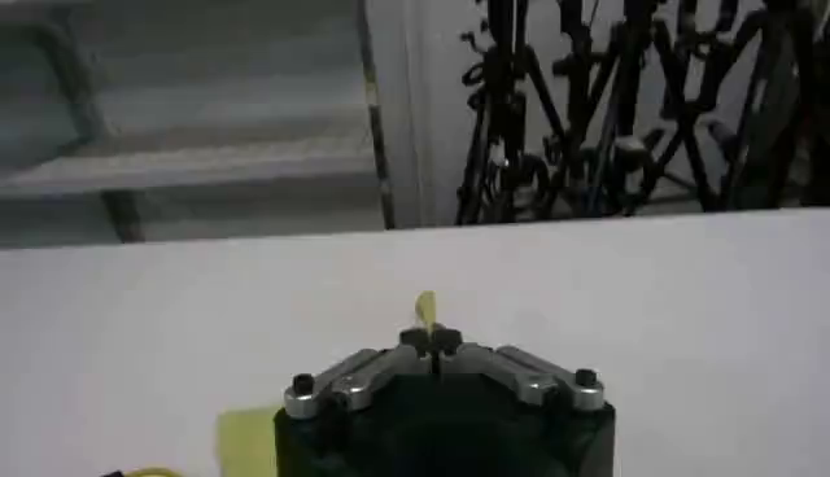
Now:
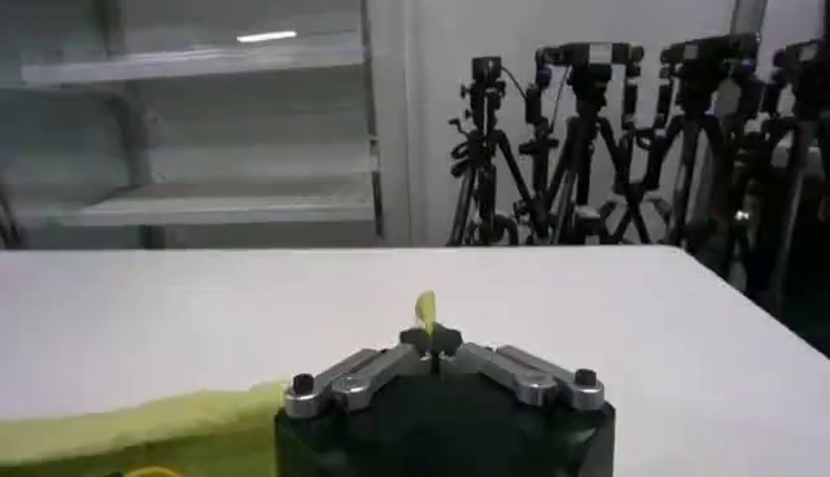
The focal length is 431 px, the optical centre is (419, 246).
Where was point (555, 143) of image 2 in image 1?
[599, 57]
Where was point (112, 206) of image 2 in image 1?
[57, 169]
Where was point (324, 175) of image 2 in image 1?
[311, 114]
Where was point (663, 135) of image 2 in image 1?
[729, 40]
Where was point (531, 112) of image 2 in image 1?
[566, 17]
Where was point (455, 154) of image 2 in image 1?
[467, 80]
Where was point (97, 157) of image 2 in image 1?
[32, 108]
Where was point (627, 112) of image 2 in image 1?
[685, 11]
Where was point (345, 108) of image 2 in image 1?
[329, 27]
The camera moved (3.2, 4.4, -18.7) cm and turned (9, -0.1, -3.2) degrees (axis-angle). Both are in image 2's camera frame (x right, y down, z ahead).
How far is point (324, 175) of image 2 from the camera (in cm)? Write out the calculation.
In image 1: (311, 114)
Lens distortion: small
Corrected for the turn = (311, 114) rotated by (-9, 0.1, 3.2) degrees = (321, 180)
Disparity in y = 180 - 175 = 5 px, too small to triangulate
Depth: about 141.6 cm
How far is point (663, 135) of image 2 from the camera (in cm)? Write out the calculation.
In image 1: (729, 40)
Lens distortion: small
Corrected for the turn = (729, 40) rotated by (-9, 0.1, 3.2) degrees = (721, 134)
Disparity in x = 721 - 663 = 58 px
Pixels from centre = 721 - 419 = 302 px
Depth = (focal length * move right - pixels from centre * move ahead) / disparity = (431 * 3.2 - 302 * (-18.7)) / 58 = (1379.2 - (-5647.4)) / 58 = 7026.6 / 58 = 121.1 cm
